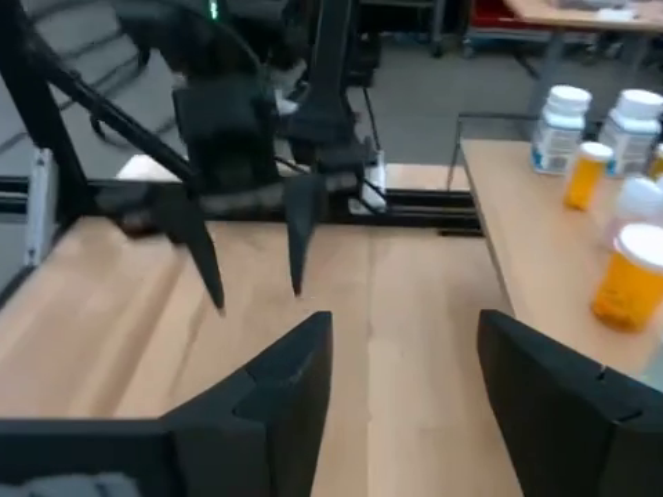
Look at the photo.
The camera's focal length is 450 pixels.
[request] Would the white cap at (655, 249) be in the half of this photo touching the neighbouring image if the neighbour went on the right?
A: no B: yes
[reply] B: yes
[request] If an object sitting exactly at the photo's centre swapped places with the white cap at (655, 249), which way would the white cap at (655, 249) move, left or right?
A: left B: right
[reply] A: left
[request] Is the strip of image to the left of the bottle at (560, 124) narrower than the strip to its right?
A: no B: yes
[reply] A: no
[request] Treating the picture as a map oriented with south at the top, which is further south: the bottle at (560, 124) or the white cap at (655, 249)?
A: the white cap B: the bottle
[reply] B: the bottle
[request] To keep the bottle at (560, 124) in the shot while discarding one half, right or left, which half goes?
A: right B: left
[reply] B: left
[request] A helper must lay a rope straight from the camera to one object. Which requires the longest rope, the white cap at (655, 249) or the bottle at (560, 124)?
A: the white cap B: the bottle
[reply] B: the bottle
